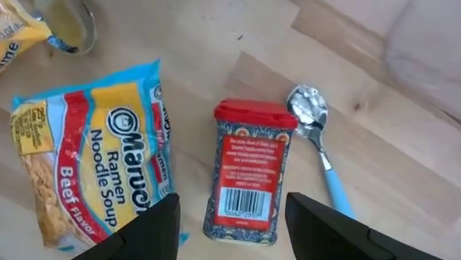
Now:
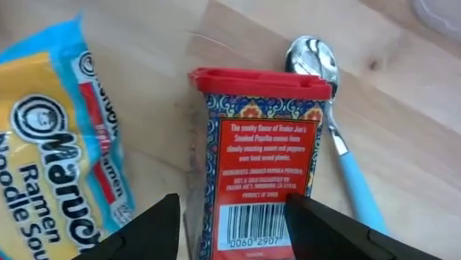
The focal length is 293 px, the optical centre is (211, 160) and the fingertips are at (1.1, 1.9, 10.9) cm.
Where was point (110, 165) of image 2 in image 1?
[161, 157]
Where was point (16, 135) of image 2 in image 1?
[108, 131]
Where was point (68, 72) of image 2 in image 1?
[146, 96]
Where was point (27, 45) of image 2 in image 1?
[122, 76]
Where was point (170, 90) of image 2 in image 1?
[208, 110]
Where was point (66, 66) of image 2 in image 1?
[146, 92]
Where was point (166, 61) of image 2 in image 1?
[209, 91]
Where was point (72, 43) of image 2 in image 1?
[151, 78]
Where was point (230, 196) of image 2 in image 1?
[228, 182]
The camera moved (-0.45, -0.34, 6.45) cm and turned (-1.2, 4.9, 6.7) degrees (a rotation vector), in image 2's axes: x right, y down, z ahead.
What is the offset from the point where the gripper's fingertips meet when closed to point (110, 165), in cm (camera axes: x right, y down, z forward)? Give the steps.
In image 1: (161, 157)
Lens distortion: small
Without the rotation = (161, 157) rotated by (1.2, -4.9, -6.7) degrees = (134, 158)
Disparity in x = 134 − 110 = 24 px
Pixels from centre = 134 − 211 = -77 px
Depth = (focal length × move right − pixels from centre × move ahead) ÷ disparity = (293 × (-0.45) − (-77) × 6.45) ÷ 24 = (-131.85 − (-496.65)) ÷ 24 = 364.8 ÷ 24 = 15.2 cm
Right of the camera = (x − centre x) × depth ÷ focal length = (110 − 211) × 15.2 ÷ 293 = -5.2 cm
Down from the camera = (y − centre y) × depth ÷ focal length = (165 − 160) × 15.2 ÷ 293 = 0.3 cm
From the fingertips = (right, down, depth) − fingertips = (-5.2, 0.3, 15.2) − (1.1, 1.9, 10.9) = (-6.3, -1.6, 4.3) cm
Is that point where the fingertips would close? no
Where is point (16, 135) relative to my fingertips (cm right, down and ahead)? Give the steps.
In image 1: (108, 131)
Lens distortion: small
Without the rotation = (108, 131) rotated by (1.2, -4.9, -6.7) degrees = (76, 138)
Disparity in x = 76 − 16 = 60 px
Pixels from centre = 76 − 211 = -135 px
Depth = (focal length × move right − pixels from centre × move ahead) ÷ disparity = (293 × (-0.45) − (-135) × 6.45) ÷ 60 = (-131.85 − (-870.75)) ÷ 60 = 738.9 ÷ 60 = 12.3 cm
Right of the camera = (x − centre x) × depth ÷ focal length = (16 − 211) × 12.3 ÷ 293 = -8.2 cm
Down from the camera = (y − centre y) × depth ÷ focal length = (135 − 160) × 12.3 ÷ 293 = -1.0 cm
From the fingertips = (right, down, depth) − fingertips = (-8.2, -1.0, 12.3) − (1.1, 1.9, 10.9) = (-9.3, -2.9, 1.4) cm
Is that point where the fingertips would close? no
